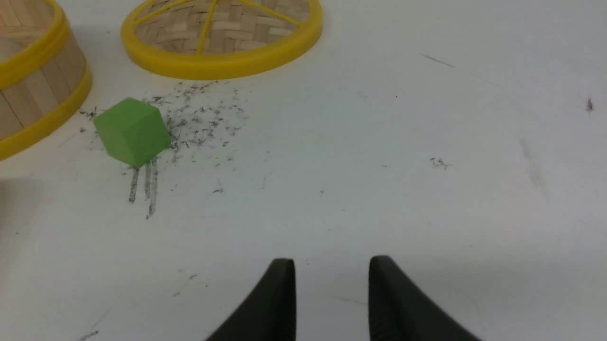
So how far away from us is pixel (493, 228) in this picture, in cm? -> 27.1
So how far away from us is the lid at (223, 66) in this picture, in cm? -> 41.0
So how far away from us is pixel (357, 156) in this picture, in cm? -> 32.7
So how far away from us is pixel (301, 210) in this picture, in cm? -> 29.0
So how far away from us is pixel (357, 284) in this picture, in cm? -> 24.6
